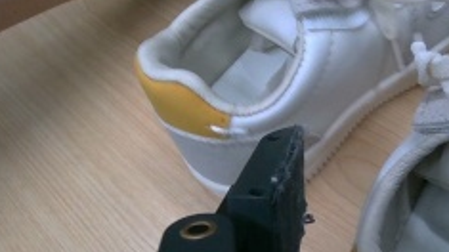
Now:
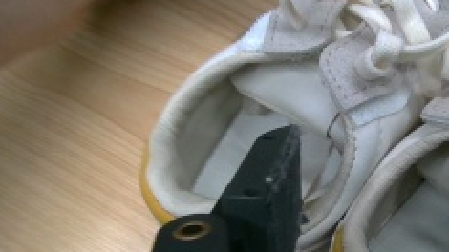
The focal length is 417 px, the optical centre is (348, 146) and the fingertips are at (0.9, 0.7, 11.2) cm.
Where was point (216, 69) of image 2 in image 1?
out of view
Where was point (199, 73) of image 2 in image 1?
out of view
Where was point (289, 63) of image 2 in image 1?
out of view
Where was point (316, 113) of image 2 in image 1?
[288, 31]
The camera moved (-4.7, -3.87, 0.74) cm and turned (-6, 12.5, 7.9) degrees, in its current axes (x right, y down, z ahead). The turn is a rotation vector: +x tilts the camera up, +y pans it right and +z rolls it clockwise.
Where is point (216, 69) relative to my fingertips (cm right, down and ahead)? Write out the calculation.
In image 1: out of view, so can't triangulate
Depth by eye ≈ 12.0 cm
Right of the camera = (x - centre x) · depth / focal length = (216 - 348) · 12.0 / 417 = -3.8 cm
Down from the camera = (y - centre y) · depth / focal length = (69 - 146) · 12.0 / 417 = -2.2 cm
From the fingertips = (right, down, depth) - fingertips = (-3.8, -2.2, 12.0) - (0.9, 0.7, 11.2) = (-4.7, -2.9, 0.8) cm
Between the fingers? no
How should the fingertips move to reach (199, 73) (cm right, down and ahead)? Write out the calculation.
In image 1: out of view, so can't triangulate
Depth by eye ≈ 12.2 cm
Right of the camera = (x - centre x) · depth / focal length = (199 - 348) · 12.2 / 417 = -4.4 cm
Down from the camera = (y - centre y) · depth / focal length = (73 - 146) · 12.2 / 417 = -2.1 cm
From the fingertips = (right, down, depth) - fingertips = (-4.4, -2.1, 12.2) - (0.9, 0.7, 11.2) = (-5.3, -2.8, 1.0) cm
Between the fingers? no
